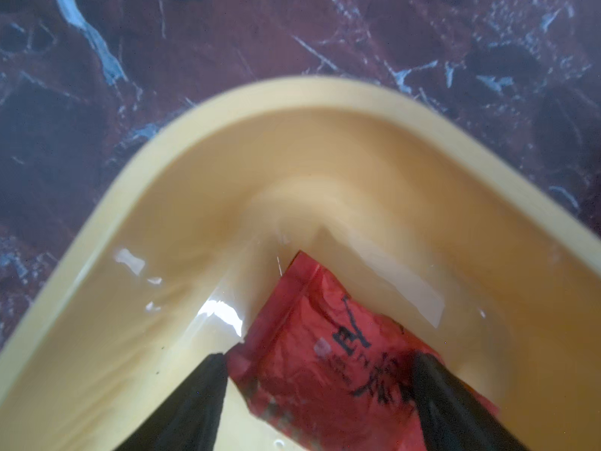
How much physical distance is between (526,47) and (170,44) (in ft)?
0.531

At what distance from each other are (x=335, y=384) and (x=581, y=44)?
17.6 centimetres

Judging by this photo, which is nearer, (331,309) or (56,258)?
(331,309)

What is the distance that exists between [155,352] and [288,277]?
0.231 feet

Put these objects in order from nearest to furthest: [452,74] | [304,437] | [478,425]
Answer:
[478,425], [304,437], [452,74]

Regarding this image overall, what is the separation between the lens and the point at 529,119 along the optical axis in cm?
11.1

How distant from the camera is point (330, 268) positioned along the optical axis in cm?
11.4

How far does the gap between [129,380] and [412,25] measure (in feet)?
0.633

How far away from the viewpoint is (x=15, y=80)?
0.393 ft

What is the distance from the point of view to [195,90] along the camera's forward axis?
117 mm

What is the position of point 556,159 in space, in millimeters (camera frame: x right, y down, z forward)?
(121, -29, 111)

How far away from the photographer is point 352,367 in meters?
0.089

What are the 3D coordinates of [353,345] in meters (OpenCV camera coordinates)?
(0.019, 0.040, 0.090)

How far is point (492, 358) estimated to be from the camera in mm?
115

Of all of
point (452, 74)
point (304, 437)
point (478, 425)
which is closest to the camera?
point (478, 425)

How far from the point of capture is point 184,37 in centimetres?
11.6

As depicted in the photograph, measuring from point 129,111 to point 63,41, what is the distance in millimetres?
40

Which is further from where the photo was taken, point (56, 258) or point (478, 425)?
point (56, 258)

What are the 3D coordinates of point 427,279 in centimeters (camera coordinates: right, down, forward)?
(5.8, 2.3, 11.3)

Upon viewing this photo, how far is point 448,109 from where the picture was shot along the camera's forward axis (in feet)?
0.368

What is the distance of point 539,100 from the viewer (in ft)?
0.361

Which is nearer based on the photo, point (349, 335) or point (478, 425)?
point (478, 425)

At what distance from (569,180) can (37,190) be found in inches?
9.66
